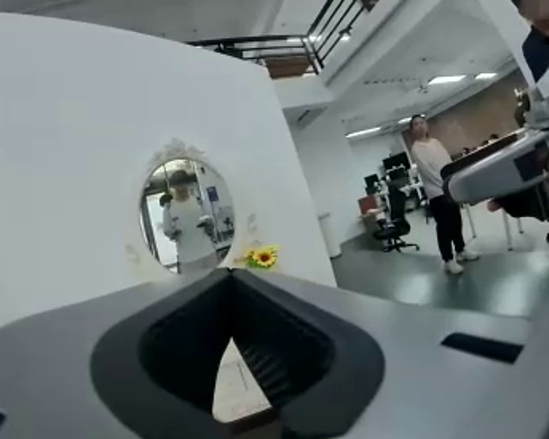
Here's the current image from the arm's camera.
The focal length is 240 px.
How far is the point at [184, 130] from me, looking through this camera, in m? 1.123 m
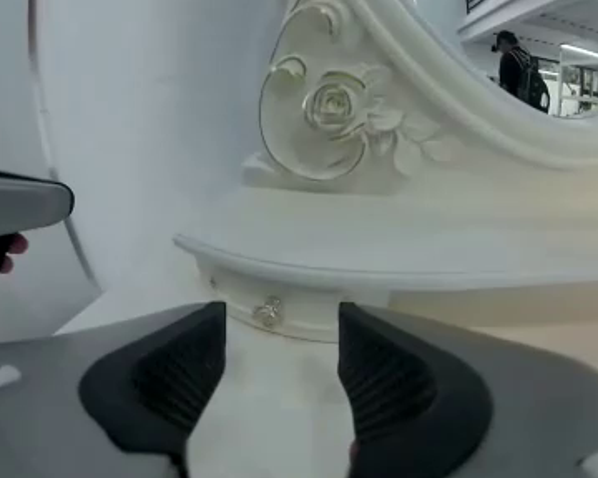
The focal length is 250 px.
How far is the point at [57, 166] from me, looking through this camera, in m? 0.628 m
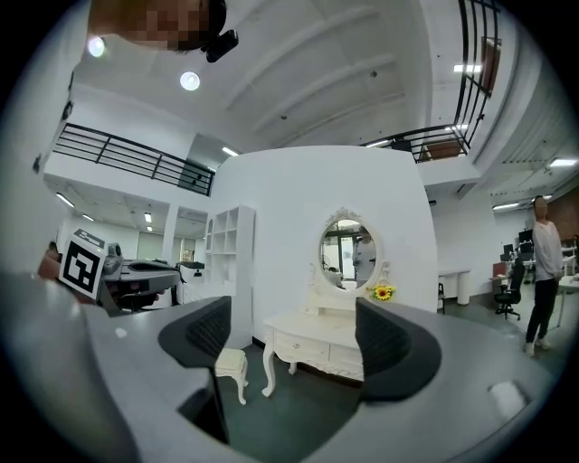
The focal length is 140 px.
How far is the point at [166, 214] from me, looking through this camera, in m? 2.617 m
